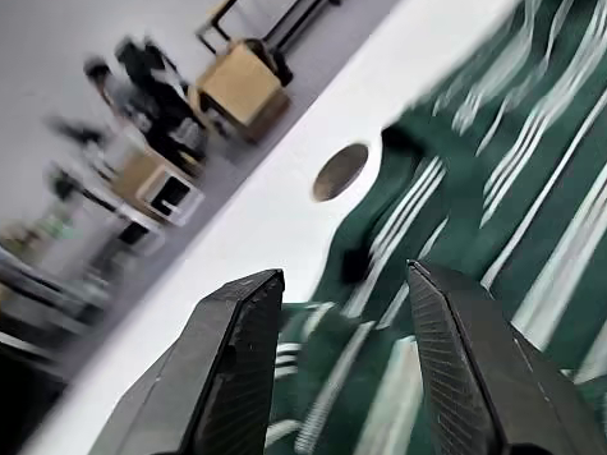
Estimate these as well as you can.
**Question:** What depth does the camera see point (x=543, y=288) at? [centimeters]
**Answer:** Around 15.6 cm.

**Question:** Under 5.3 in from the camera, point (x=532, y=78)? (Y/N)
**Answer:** N.

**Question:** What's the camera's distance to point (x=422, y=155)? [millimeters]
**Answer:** Around 273 mm.

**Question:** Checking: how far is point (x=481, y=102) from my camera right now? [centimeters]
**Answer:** Around 26.9 cm.

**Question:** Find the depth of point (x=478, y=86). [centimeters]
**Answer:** Around 28.3 cm.

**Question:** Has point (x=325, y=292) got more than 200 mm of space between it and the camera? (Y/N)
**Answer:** Y.

